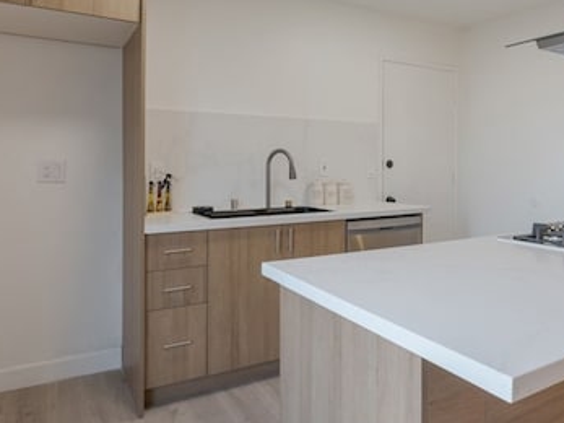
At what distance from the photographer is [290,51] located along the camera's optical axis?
326 centimetres

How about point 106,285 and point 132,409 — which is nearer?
point 132,409

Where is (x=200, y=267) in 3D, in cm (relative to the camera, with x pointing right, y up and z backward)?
(-39, -27, -251)

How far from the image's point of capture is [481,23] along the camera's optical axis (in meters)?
3.71

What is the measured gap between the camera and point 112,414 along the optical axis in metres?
2.47

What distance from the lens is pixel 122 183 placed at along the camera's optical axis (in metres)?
2.88

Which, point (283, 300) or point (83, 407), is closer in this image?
point (283, 300)

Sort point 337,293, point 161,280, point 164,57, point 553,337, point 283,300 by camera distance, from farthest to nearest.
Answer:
1. point 164,57
2. point 161,280
3. point 283,300
4. point 337,293
5. point 553,337

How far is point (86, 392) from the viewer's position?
2706mm

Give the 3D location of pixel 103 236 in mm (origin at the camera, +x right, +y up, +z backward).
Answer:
(-998, -127, -2908)

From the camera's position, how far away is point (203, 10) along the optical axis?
2970 millimetres

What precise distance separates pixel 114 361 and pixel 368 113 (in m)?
2.38

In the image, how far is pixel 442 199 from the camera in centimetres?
401

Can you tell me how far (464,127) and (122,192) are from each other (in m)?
2.84

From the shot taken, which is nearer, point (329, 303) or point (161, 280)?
point (329, 303)

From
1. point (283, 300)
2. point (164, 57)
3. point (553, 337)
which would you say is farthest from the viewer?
point (164, 57)

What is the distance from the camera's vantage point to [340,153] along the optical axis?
3498 millimetres

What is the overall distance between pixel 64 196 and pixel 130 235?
50cm

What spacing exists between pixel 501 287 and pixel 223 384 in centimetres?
193

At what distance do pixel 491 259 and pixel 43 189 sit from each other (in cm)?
237

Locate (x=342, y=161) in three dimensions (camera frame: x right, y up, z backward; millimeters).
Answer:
(468, 383, -3510)

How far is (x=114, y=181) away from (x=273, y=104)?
1.12 meters

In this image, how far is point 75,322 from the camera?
9.51ft
